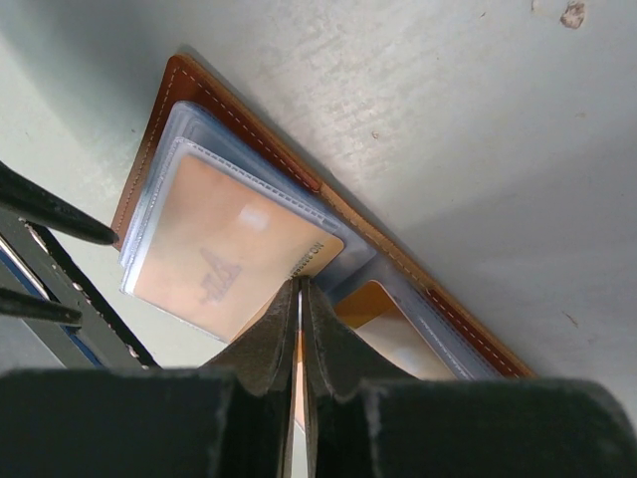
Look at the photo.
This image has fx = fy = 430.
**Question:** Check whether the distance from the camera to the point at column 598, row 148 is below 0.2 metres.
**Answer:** Yep.

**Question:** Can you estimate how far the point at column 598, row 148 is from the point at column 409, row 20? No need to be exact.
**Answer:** Around 0.05 metres.

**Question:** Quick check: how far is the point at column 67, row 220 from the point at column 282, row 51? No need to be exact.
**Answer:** Around 0.08 metres.

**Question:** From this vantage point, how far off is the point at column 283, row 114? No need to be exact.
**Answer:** Around 0.12 metres.

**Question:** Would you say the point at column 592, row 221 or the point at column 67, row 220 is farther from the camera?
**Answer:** The point at column 67, row 220.

